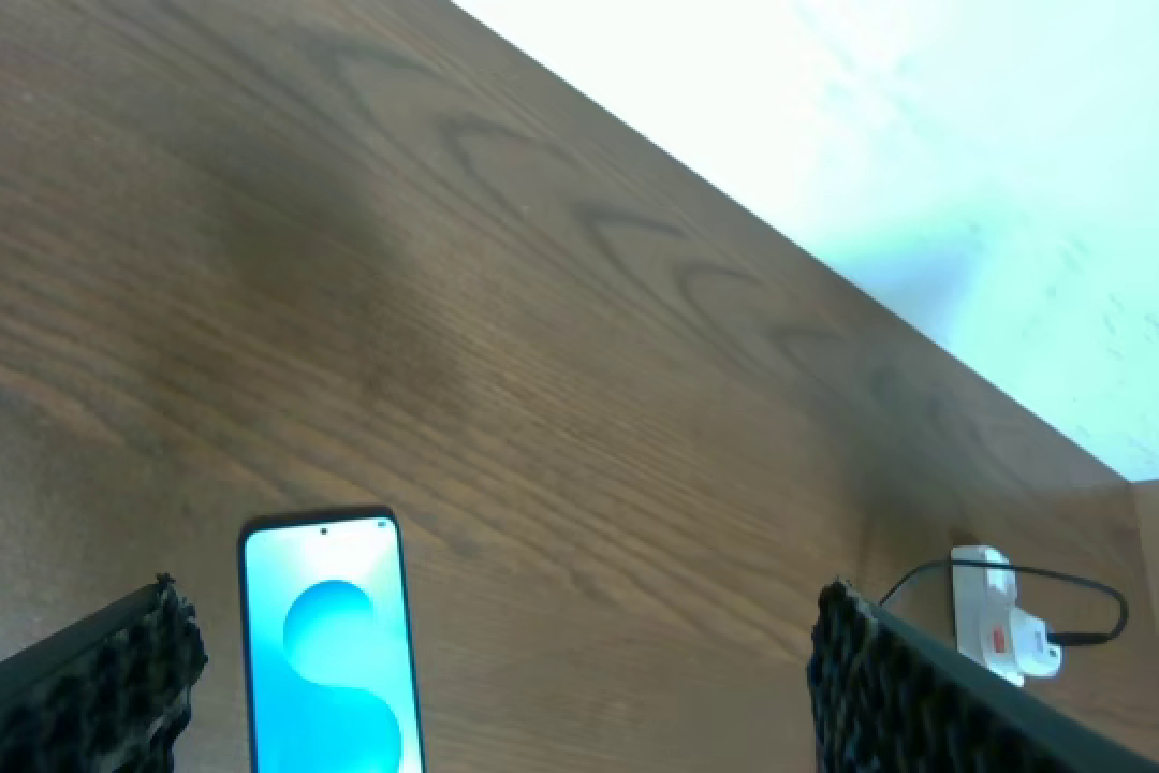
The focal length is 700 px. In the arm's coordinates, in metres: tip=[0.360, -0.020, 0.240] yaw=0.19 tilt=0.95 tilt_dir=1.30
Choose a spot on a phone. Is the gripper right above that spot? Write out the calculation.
Phone: pixel (323, 572)
Going straight down, the gripper lands at: (192, 638)
Gap right in the image ≈ 0.050 m
Gap up in the image ≈ 0.031 m
Image right, in the arm's axes = (cos(yaw), sin(yaw)) = (cos(0.19), sin(0.19)) = (0.982, 0.189)
Image up, in the arm's axes = (-sin(yaw), cos(yaw)) = (-0.189, 0.982)
Move = gap right × image right + gap up × image up = 0.050 × (0.982, 0.189) + 0.031 × (-0.189, 0.982) = (0.043, 0.040) m
Target = tip + move = (0.360, -0.020) + (0.043, 0.040) = (0.403, 0.020) m
Length of the move = √(0.043² + 0.040²) = 0.059 m
Lined up (within 0.02 m)? 0.059 ≥ 0.02, so no
